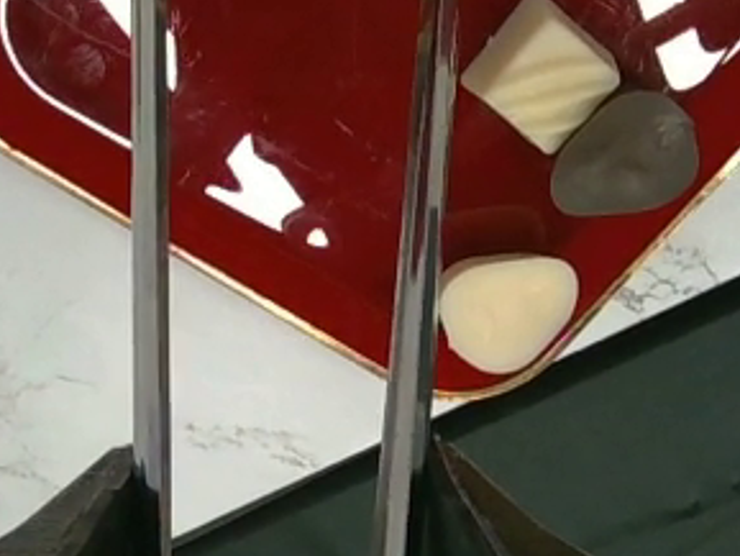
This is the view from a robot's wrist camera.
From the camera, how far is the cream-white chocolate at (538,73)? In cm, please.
22 centimeters
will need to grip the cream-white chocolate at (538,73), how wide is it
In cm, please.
3 centimeters
